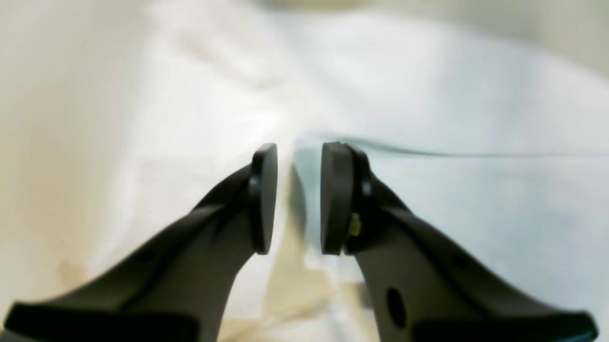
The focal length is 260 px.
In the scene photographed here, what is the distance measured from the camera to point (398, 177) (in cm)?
15.2

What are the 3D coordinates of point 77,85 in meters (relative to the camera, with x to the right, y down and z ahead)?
(-0.149, -0.056, 0.163)

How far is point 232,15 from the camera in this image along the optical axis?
162mm

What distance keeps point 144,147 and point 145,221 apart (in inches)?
1.83

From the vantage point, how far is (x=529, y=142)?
151mm

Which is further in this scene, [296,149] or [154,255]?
[296,149]

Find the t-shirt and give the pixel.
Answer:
(428, 213)

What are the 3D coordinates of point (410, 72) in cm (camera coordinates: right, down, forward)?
(6.2, -6.2, 15.9)

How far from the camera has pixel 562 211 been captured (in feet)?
0.49

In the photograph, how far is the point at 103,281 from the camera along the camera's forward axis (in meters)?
0.05

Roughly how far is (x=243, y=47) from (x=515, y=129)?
174 mm

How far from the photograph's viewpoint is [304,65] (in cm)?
16.0

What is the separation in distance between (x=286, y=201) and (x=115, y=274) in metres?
0.11

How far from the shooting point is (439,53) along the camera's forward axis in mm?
159

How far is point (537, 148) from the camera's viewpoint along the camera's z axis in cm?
15.1

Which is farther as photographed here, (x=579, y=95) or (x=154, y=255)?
(x=579, y=95)
